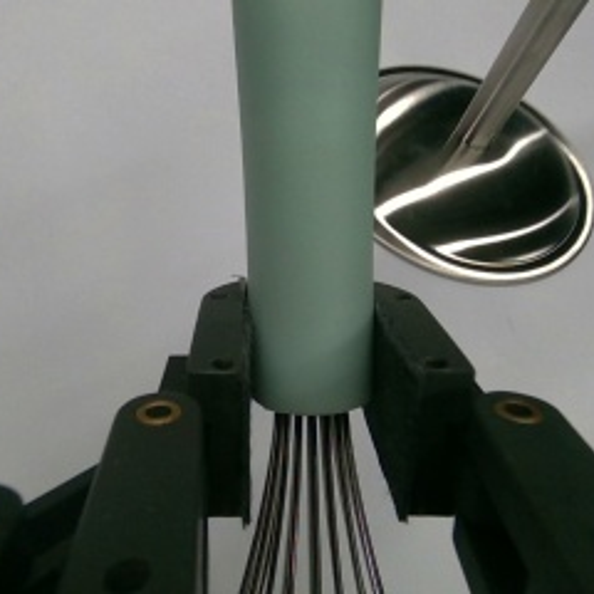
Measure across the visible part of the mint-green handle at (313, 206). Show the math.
True size: about 2.0 cm
Endpoints: (246, 206), (370, 206)
Size in the image = 370 - 246 = 124 px
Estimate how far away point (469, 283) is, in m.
0.24
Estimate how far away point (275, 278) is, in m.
0.09
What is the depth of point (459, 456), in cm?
7.8
